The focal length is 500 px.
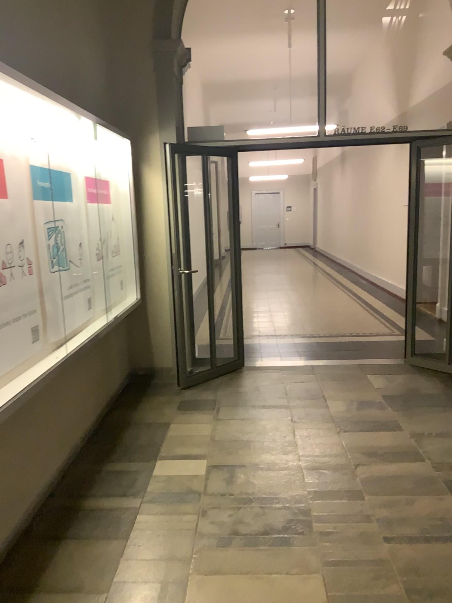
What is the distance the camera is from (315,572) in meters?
2.17

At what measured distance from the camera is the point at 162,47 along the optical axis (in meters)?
4.37

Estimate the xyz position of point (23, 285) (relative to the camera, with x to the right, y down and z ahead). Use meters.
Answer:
(-1.02, -0.05, 2.53)

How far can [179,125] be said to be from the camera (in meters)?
4.58

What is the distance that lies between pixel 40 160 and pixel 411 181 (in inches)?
130

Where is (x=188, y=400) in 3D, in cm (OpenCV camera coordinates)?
(-30, 88, 418)

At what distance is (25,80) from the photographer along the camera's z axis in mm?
2377

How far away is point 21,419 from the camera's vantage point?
252cm

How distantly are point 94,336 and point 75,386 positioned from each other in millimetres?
369

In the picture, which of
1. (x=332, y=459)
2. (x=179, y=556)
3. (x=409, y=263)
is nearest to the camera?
(x=179, y=556)

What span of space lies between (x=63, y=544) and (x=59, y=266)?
149 centimetres

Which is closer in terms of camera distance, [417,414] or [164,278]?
[417,414]

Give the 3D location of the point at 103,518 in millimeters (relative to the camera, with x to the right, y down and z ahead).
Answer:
(-629, 1156, 2602)

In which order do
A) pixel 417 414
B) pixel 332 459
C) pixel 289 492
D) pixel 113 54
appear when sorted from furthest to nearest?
1. pixel 113 54
2. pixel 417 414
3. pixel 332 459
4. pixel 289 492

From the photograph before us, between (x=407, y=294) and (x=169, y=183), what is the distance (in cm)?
245

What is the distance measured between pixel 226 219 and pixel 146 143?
100cm

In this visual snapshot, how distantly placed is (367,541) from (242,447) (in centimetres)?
112

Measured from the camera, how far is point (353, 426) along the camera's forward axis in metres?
3.56

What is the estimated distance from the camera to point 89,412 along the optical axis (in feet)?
11.9

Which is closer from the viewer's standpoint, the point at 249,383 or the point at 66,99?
the point at 66,99

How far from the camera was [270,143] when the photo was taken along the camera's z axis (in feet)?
15.7

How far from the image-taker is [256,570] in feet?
7.23

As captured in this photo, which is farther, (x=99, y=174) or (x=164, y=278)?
(x=164, y=278)
